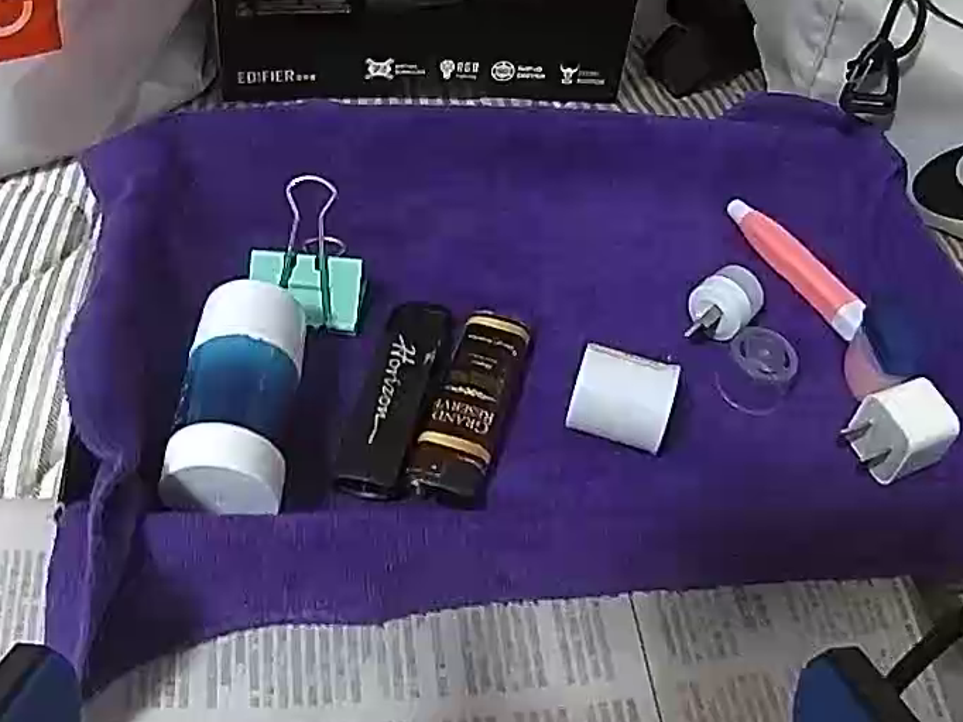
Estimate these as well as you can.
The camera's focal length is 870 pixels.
Hey, how wide's the white roll at (620, 397)? ~0.032 m
distance camera the purple towel ~0.360 m
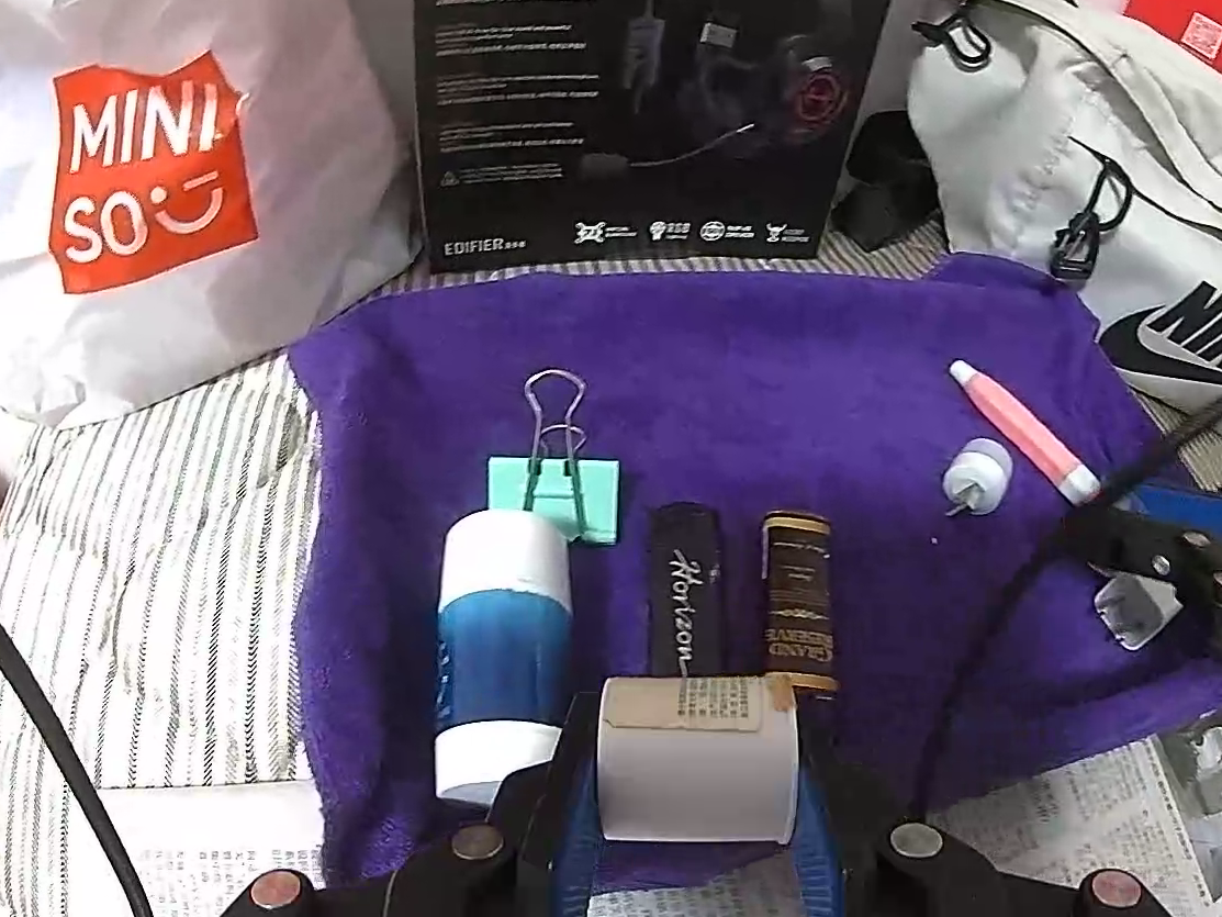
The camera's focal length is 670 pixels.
Hey, how wide's the white paper-labelled cylinder at (701, 758)? ~0.031 m
distance camera the white paper-labelled cylinder at (701, 758) ~0.099 m
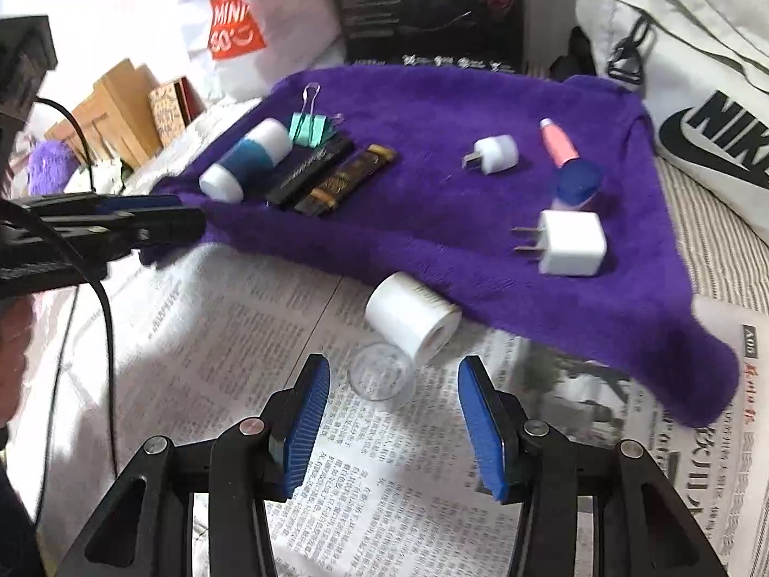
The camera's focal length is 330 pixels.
distance camera the white roll at (403, 309) ~0.134 m
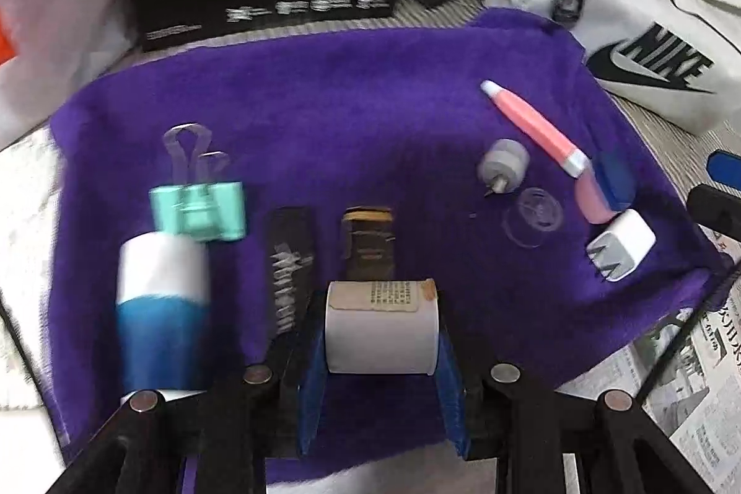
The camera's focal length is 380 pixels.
distance camera the purple towel ~0.221 m
